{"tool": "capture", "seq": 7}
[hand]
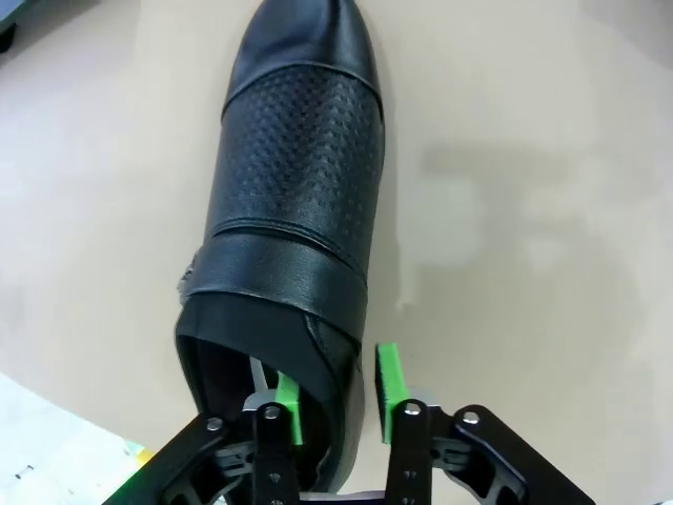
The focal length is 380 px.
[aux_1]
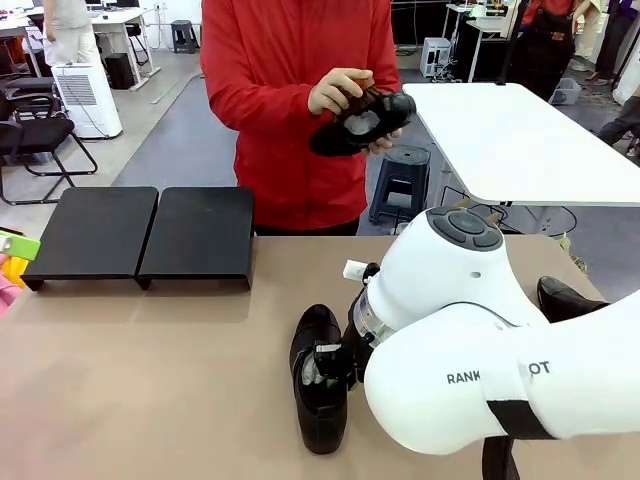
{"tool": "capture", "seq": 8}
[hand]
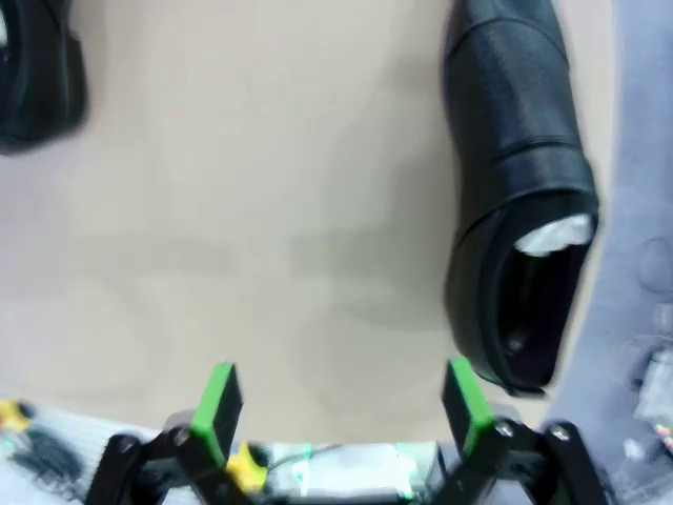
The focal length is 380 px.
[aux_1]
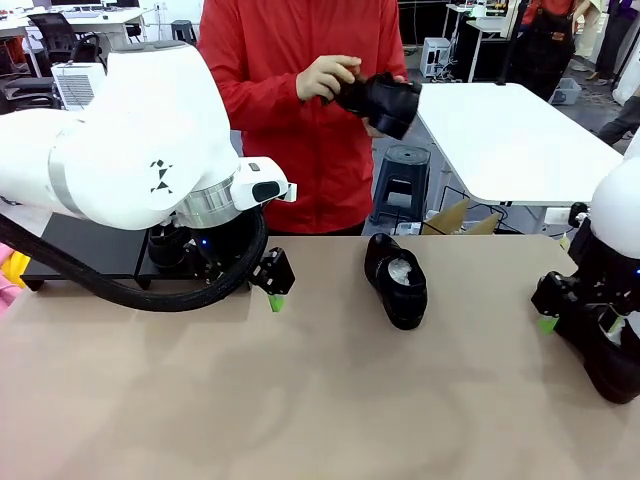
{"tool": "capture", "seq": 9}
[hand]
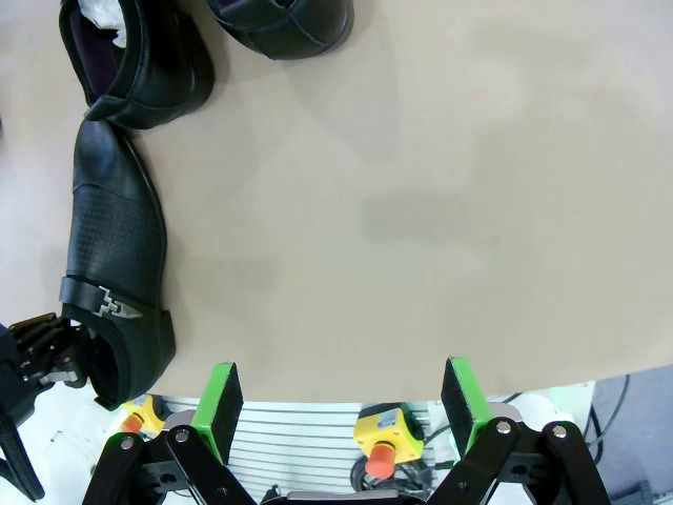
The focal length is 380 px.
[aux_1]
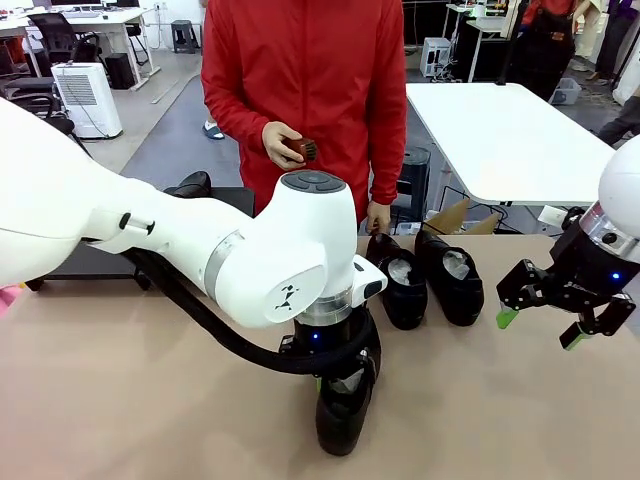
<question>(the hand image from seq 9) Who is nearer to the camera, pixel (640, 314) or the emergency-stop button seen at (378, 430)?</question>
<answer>pixel (640, 314)</answer>
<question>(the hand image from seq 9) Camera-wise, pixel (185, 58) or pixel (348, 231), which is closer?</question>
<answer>pixel (185, 58)</answer>
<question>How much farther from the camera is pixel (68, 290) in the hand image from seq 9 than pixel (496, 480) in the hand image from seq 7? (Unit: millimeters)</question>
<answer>185 mm</answer>
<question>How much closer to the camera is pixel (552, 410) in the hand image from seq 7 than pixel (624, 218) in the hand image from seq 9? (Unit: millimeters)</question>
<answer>33 mm</answer>
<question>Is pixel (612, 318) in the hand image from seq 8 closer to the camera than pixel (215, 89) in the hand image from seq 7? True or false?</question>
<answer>false</answer>
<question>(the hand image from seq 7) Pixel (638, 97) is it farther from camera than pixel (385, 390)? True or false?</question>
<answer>true</answer>
